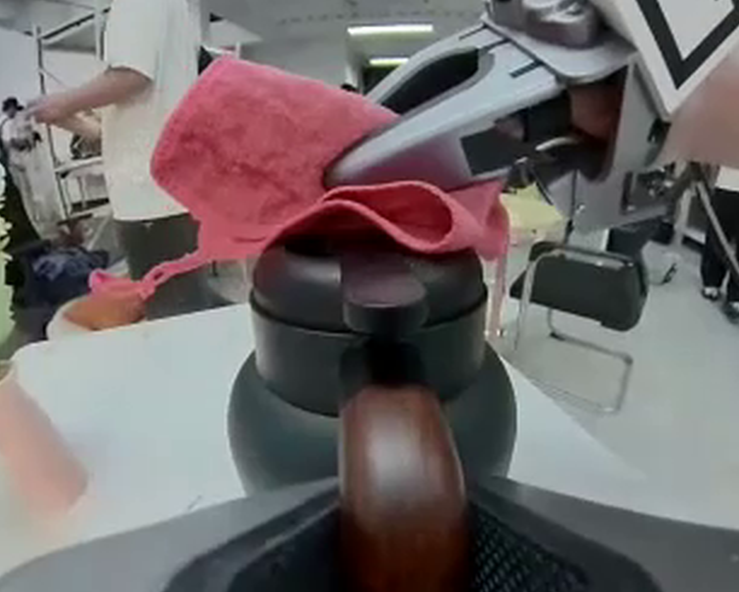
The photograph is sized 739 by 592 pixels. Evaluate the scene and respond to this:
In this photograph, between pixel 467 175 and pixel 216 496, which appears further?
pixel 216 496

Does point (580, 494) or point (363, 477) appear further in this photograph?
point (580, 494)

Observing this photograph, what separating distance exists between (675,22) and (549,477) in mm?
317

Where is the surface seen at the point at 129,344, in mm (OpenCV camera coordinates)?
(-363, 72, 501)

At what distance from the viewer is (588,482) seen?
10.16 inches

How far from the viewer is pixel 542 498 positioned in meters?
0.08

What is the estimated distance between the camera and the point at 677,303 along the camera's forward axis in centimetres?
208.6

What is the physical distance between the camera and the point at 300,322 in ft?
0.37

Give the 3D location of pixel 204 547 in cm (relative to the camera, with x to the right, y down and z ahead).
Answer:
(-4.1, 6.1, 7.5)

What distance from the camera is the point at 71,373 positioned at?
43.3 cm

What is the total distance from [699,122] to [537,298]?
4.281ft

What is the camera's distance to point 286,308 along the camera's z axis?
0.382 feet

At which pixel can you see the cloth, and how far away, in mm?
[281,155], 148 mm

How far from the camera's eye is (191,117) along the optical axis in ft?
0.43

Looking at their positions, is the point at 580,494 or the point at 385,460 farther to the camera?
the point at 580,494

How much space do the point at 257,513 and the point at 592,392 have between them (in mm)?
1719

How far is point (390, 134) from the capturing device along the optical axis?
141 mm

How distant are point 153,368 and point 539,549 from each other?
1.639 ft

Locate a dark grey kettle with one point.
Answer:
(368,373)
